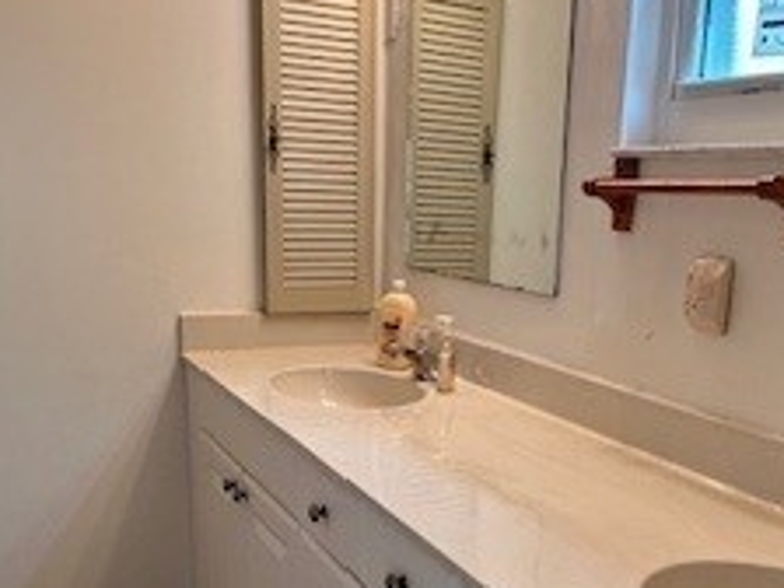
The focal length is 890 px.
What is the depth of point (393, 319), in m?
2.033
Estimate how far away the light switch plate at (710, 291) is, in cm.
131.4
